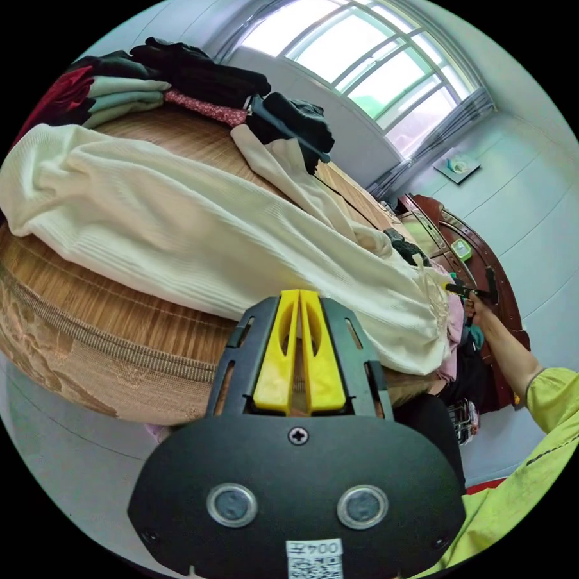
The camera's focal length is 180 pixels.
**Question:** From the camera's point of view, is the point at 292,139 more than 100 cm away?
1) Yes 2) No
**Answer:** 2

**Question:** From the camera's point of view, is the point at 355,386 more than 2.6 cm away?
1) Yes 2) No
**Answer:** 1

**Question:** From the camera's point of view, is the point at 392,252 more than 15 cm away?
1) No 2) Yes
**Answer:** 2

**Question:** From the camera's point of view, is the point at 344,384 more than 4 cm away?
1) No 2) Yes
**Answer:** 2

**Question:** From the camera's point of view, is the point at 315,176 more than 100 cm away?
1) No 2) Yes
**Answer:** 1

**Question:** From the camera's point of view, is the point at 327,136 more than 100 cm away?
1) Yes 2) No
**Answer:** 2

